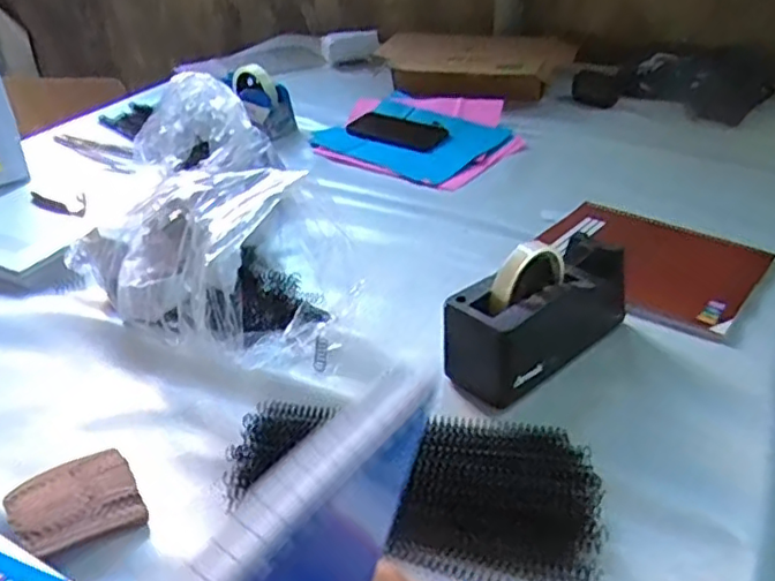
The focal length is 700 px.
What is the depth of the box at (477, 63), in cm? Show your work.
Edge pixels: (377, 55), (573, 61)
Physical span ~ 38.3 cm
Span in pixels = sqrt((573 - 377)**2 + (61 - 55)**2) = 196 px
Depth = focal length * physical span / span in pixels = 700 * 38.3 / 196 = 136.8 cm
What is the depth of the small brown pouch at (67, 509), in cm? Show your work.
Edge pixels: (8, 524), (135, 480)
Physical span ~ 10.8 cm
Span in pixels = sqrt((135 - 8)**2 + (524 - 480)**2) = 134 px
Depth = focal length * physical span / span in pixels = 700 * 10.8 / 134 = 56.4 cm
